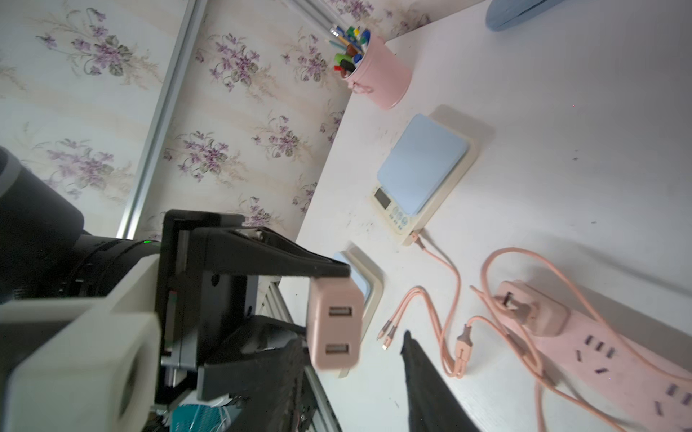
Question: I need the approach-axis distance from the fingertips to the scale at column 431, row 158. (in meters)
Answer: Around 0.291m

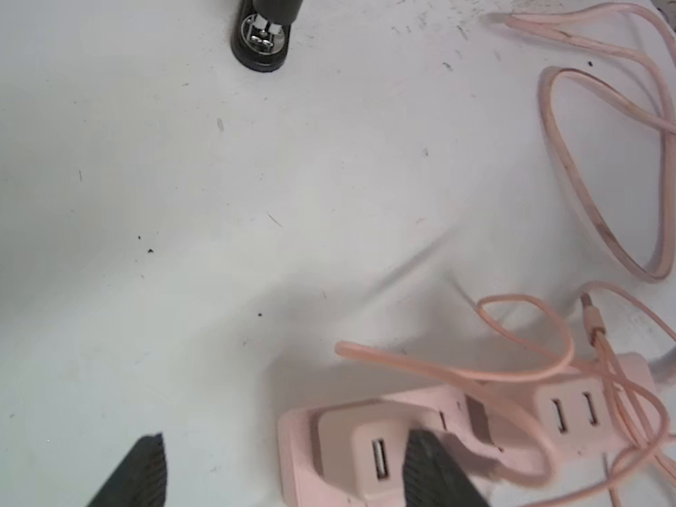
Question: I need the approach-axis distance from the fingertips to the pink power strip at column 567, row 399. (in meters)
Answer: Around 0.077m

